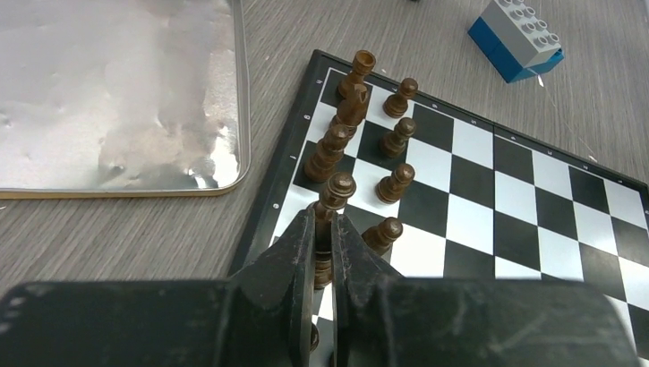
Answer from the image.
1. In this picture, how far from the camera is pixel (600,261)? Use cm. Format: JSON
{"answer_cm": 25.0}
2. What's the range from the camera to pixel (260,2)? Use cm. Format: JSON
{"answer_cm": 29.7}
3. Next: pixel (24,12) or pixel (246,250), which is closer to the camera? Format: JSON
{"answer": "pixel (246,250)"}
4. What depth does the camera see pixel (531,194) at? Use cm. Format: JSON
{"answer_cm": 26.0}
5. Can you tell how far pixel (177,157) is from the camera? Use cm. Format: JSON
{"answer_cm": 21.7}
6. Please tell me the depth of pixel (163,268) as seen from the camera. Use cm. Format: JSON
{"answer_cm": 19.1}
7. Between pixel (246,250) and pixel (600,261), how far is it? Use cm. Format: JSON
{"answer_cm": 22.7}
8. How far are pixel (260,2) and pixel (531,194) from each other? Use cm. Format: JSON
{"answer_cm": 24.4}
